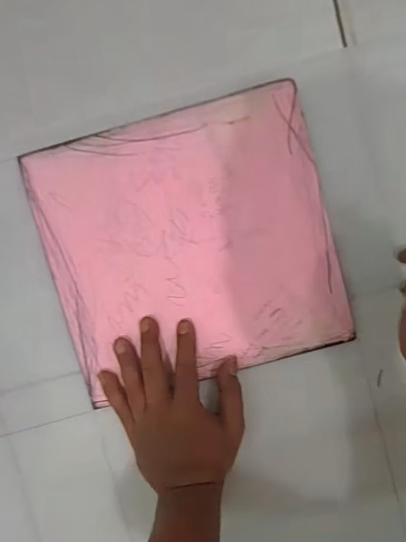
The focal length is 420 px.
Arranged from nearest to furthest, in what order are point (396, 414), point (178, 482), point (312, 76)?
1. point (178, 482)
2. point (396, 414)
3. point (312, 76)

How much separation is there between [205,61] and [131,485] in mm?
411

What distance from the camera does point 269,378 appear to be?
435 millimetres

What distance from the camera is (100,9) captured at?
1.442ft

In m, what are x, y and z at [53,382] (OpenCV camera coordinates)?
(-0.148, 0.111, 0.409)

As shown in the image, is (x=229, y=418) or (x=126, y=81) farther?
(x=126, y=81)

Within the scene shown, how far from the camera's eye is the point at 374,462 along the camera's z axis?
38.3 cm

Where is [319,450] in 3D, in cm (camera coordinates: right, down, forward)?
(11.9, 18.4, 40.8)

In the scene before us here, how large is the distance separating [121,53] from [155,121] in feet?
0.281

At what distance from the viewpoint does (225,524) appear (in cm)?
40.9

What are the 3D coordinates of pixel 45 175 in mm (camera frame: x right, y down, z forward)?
(-142, -81, 404)

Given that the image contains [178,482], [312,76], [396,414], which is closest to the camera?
[178,482]

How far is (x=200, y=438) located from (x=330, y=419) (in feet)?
0.475

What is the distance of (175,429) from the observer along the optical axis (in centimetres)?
34.7

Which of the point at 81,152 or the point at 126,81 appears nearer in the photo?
the point at 81,152

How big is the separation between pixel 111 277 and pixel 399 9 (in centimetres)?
35.0

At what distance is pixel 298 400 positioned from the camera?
42.4 centimetres

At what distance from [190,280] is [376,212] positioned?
0.179 m

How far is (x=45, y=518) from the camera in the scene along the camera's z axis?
1.253 feet

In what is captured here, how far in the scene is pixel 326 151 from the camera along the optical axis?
41.8cm

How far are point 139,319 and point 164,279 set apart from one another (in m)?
0.044

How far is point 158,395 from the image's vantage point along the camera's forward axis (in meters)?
0.354

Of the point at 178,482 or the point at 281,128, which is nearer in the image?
the point at 178,482
